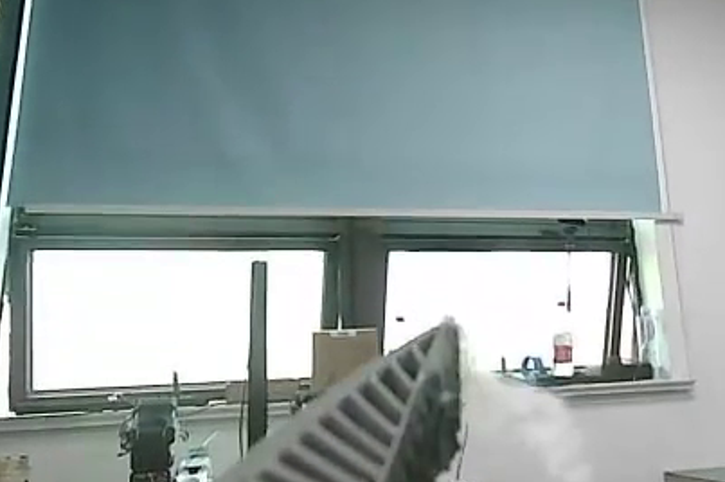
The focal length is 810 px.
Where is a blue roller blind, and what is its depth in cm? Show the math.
Position in the image: (328, 35)
Edges: (32, 24), (648, 98)
Size in pixels = sqrt((648 - 32)**2 + (98 - 24)**2) = 620 px
True size ~ 146.4 cm
Distance = focal length * true size / size in pixels = 810 * 146.4 / 620 = 191.3 cm
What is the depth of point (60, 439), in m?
1.593
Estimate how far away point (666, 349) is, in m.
2.049
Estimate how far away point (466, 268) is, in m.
2.103
